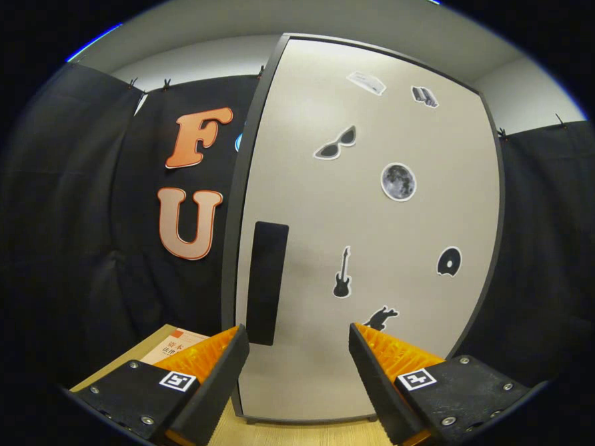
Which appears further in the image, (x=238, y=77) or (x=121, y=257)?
(x=121, y=257)

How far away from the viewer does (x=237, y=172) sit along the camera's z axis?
0.727ft

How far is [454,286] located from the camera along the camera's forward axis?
0.237 meters

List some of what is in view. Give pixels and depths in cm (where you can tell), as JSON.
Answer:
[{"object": "shoe cabinet", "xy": [372, 229], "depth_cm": 23.0}, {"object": "orange-and-white cover", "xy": [173, 346], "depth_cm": 50.9}, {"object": "light wooden tabletop", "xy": [292, 445]}]

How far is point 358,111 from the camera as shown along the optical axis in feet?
0.732

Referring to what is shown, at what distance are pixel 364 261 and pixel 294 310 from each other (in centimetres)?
10.3

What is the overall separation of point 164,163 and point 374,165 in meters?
0.908

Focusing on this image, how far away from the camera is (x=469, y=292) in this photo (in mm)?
238

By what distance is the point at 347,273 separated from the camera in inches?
9.15

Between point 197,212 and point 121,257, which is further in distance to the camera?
point 121,257

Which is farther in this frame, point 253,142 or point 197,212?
point 197,212

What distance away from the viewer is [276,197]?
226 mm

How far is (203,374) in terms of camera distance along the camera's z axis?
73 mm

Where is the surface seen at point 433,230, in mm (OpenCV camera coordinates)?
(167, 7, 232)

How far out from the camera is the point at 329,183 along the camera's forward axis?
0.227m

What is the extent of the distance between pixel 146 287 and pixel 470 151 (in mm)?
1268

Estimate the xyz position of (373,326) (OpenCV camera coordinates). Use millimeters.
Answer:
(98, 149, 237)

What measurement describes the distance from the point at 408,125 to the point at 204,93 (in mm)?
954
